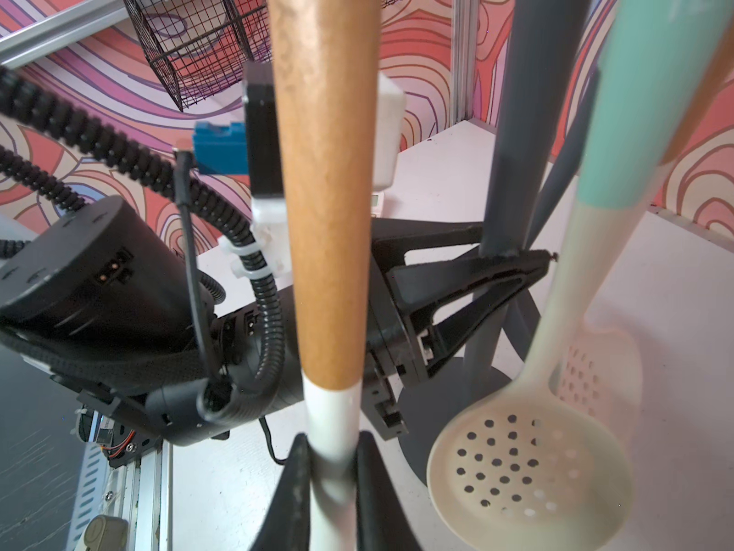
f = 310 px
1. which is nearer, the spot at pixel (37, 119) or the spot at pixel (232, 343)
The spot at pixel (37, 119).
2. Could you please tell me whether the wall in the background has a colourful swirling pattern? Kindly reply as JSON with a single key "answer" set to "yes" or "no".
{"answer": "yes"}
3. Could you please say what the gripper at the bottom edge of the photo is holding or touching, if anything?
A utensil with a brown and white handle
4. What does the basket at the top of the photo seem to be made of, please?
Black metal wire
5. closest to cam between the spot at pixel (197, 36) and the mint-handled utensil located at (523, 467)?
The mint-handled utensil located at (523, 467).
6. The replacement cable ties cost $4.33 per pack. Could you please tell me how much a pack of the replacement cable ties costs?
A pack of the replacement cable ties costs $4.33.
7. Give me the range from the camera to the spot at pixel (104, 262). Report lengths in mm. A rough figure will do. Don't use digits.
Ninety-nine millimetres.
